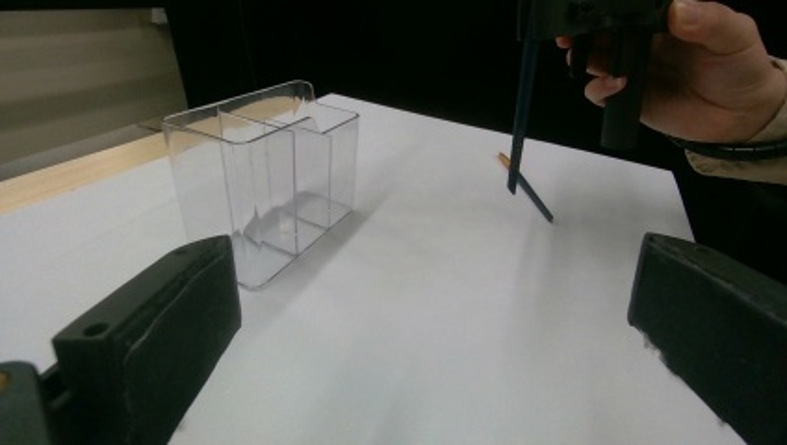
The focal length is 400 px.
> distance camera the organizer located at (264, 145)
Somewhere near 220 millimeters.
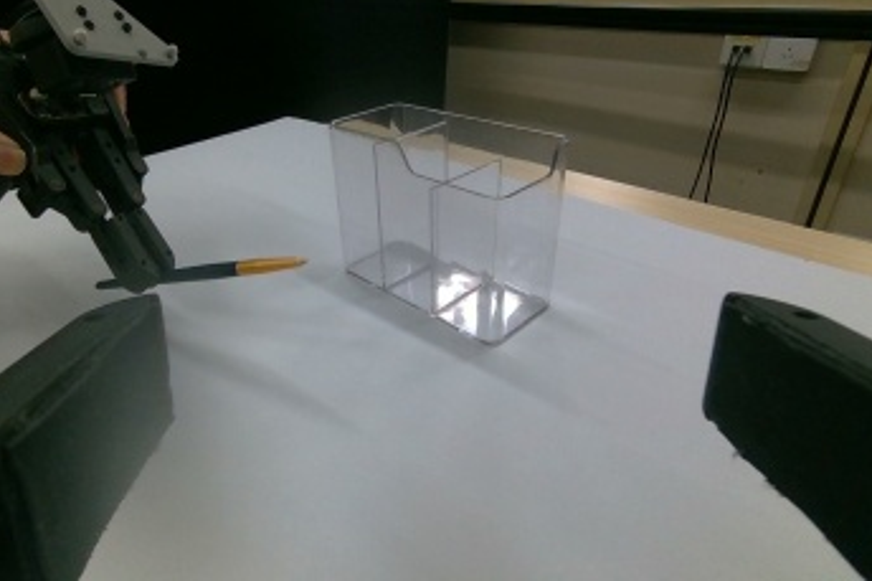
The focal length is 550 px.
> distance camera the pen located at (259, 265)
Somewhere near 265 millimeters.
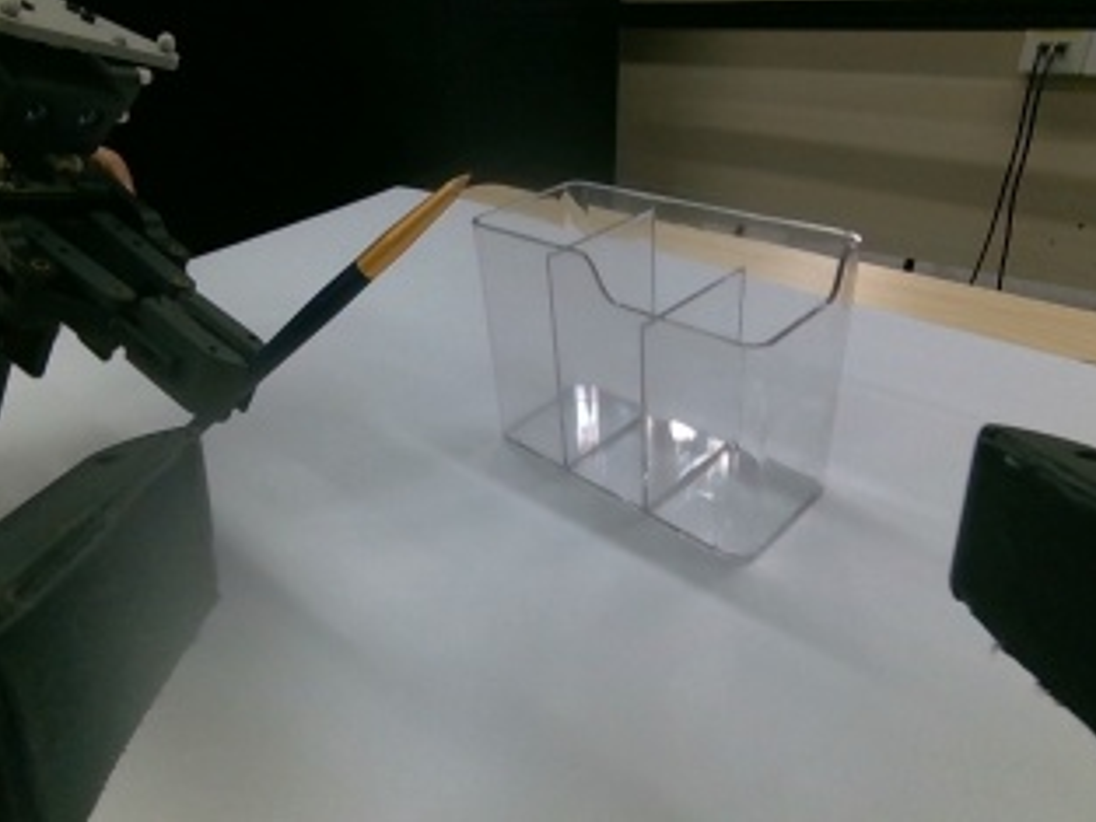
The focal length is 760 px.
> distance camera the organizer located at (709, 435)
Somewhere near 241 millimeters.
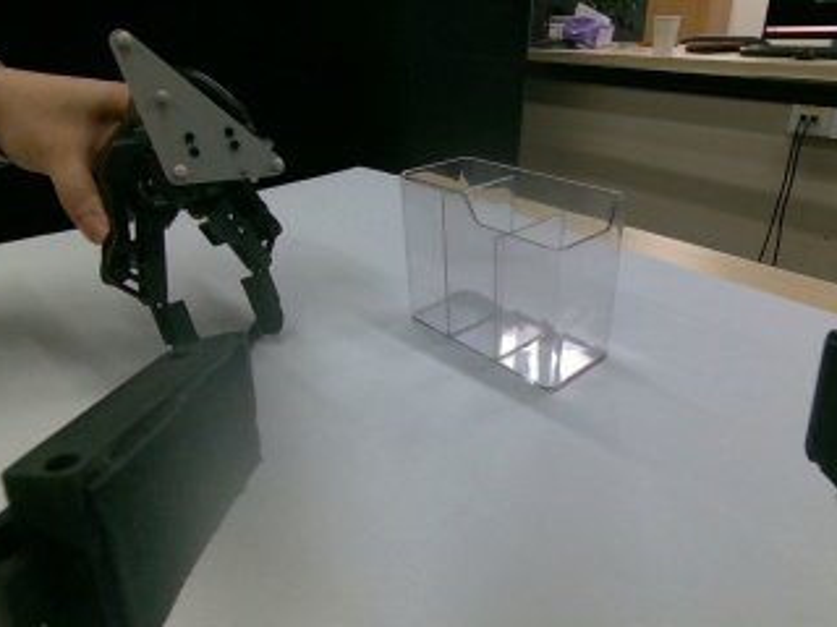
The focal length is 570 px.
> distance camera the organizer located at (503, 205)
Somewhere near 357 millimeters.
